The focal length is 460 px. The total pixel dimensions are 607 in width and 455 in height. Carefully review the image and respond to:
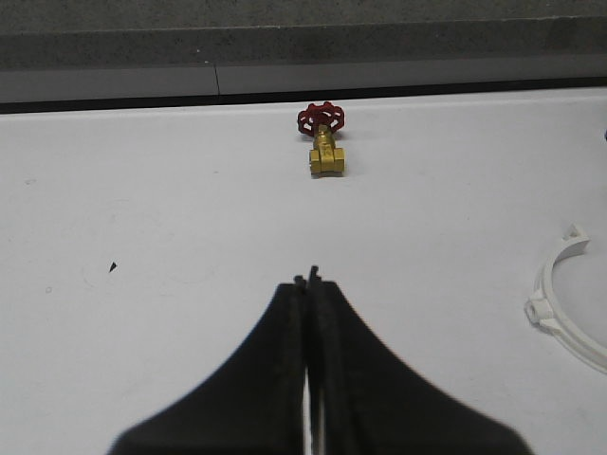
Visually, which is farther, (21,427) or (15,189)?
(15,189)

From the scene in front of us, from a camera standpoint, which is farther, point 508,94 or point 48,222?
point 508,94

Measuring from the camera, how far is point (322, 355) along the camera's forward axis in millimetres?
86

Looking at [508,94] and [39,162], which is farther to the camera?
[508,94]

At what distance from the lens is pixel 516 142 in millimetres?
509

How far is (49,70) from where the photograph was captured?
0.509 metres

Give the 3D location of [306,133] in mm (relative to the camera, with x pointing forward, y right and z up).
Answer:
(506, 3, 80)

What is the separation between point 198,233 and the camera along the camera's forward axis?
0.427 meters

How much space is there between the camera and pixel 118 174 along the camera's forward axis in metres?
0.478

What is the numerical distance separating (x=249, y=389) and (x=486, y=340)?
1.073 ft

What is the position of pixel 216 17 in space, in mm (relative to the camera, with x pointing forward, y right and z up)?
(496, -93, 200)

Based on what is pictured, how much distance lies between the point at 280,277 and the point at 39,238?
8.75 inches

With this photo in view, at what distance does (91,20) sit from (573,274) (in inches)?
20.58

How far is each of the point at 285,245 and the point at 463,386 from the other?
0.181m

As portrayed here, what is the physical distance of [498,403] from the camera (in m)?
0.324

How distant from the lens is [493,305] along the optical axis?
376mm

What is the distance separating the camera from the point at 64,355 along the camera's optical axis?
349 millimetres

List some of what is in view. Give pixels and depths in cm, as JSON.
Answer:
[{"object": "valve", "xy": [323, 142], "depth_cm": 47.4}]
